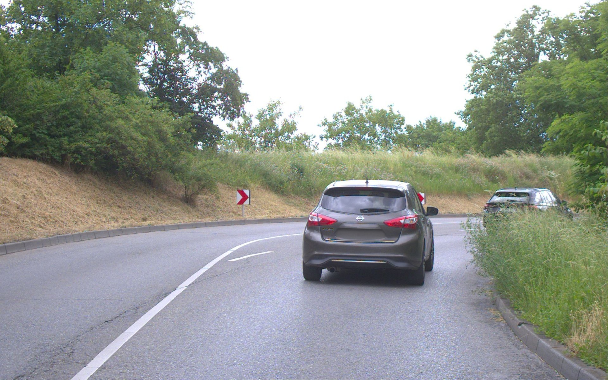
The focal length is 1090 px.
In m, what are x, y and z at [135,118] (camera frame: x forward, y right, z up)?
(35.52, -5.45, 2.19)

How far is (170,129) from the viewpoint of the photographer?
36.7 metres

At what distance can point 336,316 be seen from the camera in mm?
11940

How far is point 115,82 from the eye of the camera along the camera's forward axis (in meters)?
35.0

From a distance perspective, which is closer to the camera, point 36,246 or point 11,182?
point 36,246

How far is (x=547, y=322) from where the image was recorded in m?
10.2

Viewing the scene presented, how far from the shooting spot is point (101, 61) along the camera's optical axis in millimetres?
35356

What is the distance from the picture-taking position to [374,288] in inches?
603

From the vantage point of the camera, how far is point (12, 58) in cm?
3151

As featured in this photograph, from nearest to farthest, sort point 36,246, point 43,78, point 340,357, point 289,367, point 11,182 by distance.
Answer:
point 289,367, point 340,357, point 36,246, point 11,182, point 43,78

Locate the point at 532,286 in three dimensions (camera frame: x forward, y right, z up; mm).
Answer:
(11499, 2440, -1053)

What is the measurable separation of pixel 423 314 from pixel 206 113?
33.3m

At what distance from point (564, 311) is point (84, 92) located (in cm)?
2482

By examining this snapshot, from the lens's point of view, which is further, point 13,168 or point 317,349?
point 13,168

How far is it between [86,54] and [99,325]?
26.1 meters

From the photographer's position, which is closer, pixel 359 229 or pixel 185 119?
pixel 359 229

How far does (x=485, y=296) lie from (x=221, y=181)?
2319 cm

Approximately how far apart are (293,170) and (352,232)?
105 ft

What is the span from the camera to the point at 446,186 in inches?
2122

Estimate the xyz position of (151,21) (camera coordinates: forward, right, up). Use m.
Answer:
(40.25, -5.60, 6.08)

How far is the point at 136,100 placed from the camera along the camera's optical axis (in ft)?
114

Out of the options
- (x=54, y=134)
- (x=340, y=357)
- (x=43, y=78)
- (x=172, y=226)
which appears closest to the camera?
(x=340, y=357)

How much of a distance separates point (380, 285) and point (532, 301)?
176 inches
